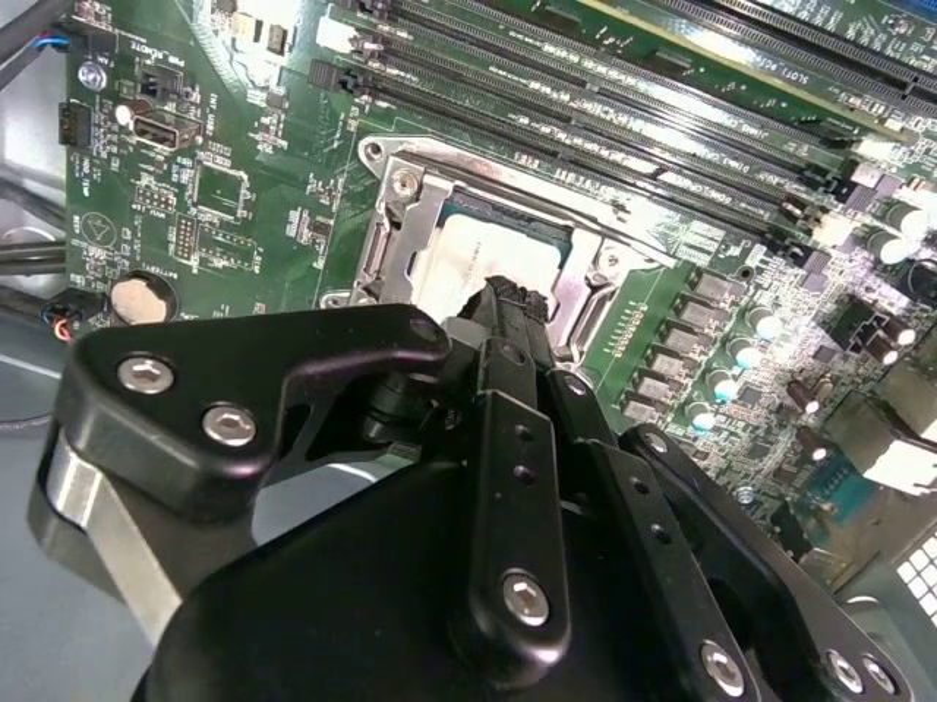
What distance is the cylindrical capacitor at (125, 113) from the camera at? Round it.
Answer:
17 cm
